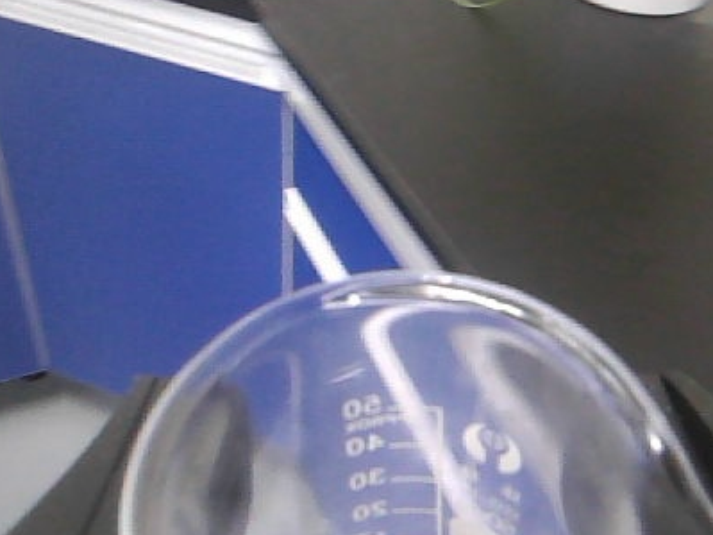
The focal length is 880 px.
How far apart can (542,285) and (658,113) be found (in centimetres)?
26.3

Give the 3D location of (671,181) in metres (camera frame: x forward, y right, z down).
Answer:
(0.647, 0.234, -0.064)

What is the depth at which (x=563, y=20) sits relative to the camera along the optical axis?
0.83 m

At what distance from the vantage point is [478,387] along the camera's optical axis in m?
0.12

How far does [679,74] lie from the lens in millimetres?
775

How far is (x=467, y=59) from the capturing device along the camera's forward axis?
30.42 inches

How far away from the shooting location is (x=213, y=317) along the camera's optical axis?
1091 millimetres

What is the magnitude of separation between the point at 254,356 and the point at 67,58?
864 millimetres

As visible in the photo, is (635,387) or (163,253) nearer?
(635,387)

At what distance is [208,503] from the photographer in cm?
10.5

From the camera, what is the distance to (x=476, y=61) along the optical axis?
2.531 ft

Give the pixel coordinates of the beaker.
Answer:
(427, 467)

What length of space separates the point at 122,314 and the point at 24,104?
0.972ft

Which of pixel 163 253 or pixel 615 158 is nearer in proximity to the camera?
pixel 615 158

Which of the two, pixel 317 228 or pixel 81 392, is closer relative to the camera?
pixel 317 228

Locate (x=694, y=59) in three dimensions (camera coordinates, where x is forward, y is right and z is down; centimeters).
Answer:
(79.5, 31.1, -19.1)

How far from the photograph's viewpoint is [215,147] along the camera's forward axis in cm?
91.9

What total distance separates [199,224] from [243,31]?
25.4 cm
